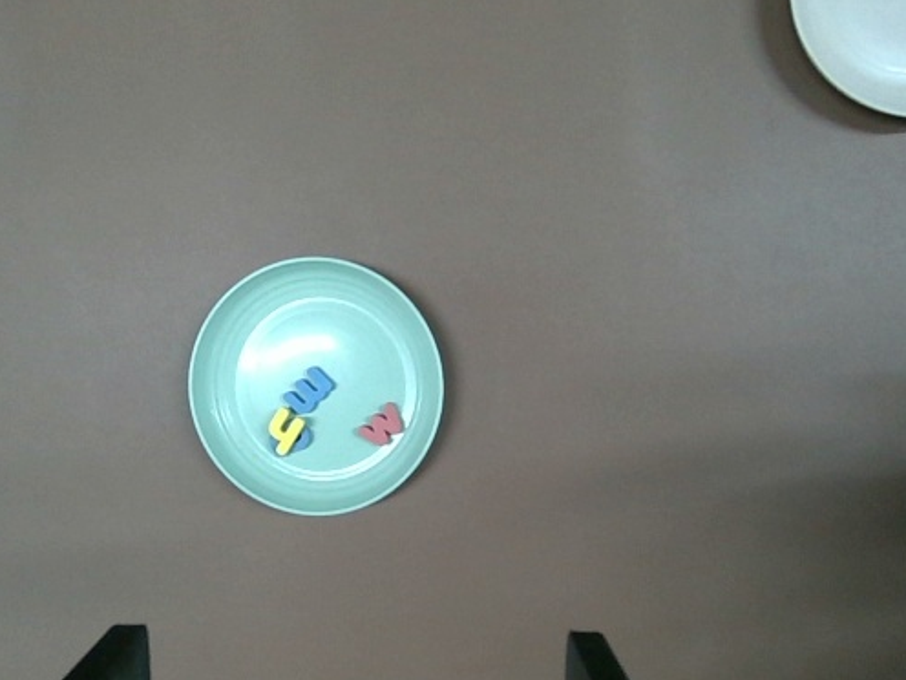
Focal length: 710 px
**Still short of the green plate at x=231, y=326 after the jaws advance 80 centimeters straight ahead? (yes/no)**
No

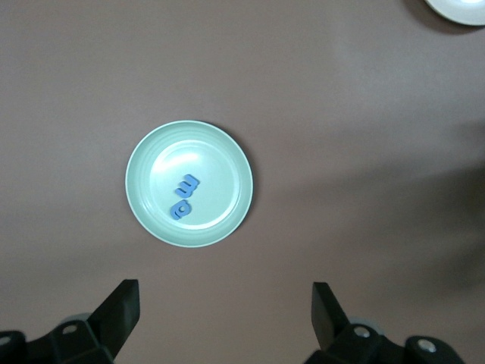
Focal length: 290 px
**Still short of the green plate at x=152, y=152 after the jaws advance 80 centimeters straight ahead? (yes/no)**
No

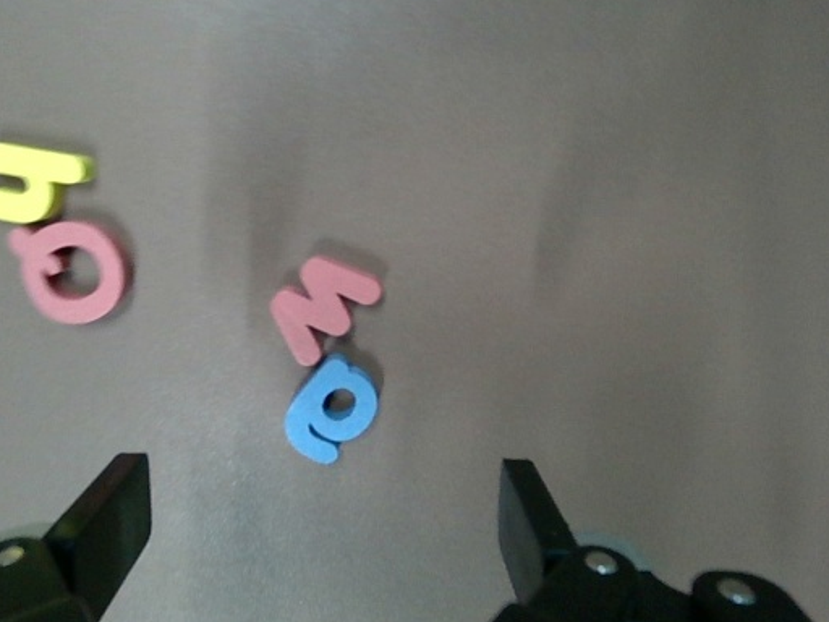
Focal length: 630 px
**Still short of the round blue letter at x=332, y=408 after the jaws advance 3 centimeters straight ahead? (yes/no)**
Yes

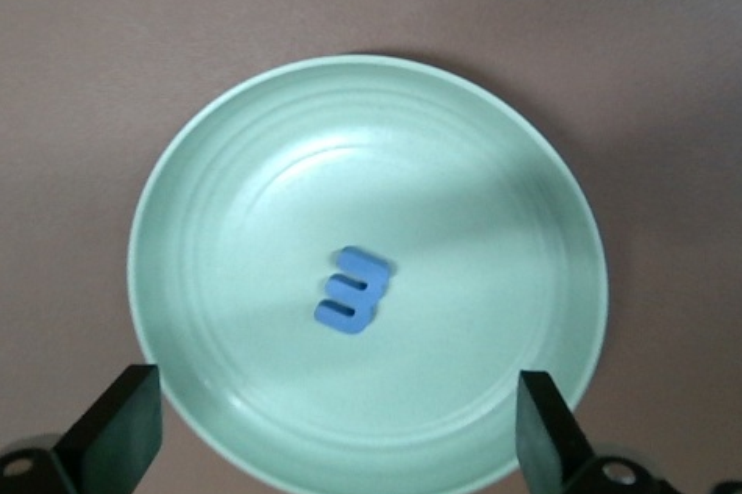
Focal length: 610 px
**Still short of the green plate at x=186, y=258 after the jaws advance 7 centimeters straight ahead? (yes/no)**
Yes

